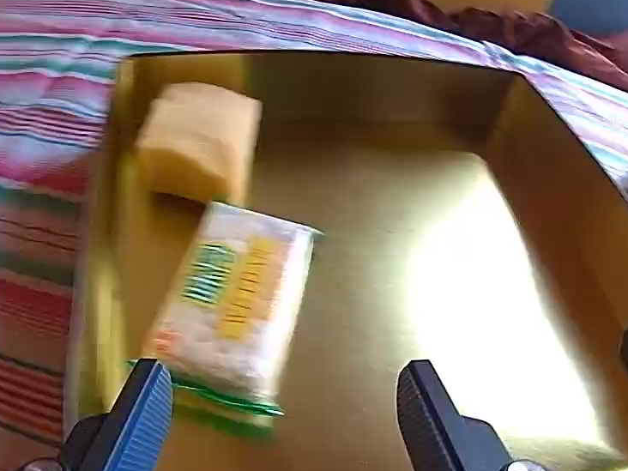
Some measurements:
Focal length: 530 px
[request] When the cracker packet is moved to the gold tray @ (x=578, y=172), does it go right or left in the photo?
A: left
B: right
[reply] B
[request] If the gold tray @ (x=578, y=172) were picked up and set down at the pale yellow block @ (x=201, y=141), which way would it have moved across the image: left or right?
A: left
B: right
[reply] A
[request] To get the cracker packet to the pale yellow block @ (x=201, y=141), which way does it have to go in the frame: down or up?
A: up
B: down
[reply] A
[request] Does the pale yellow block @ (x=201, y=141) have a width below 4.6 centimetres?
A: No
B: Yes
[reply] A
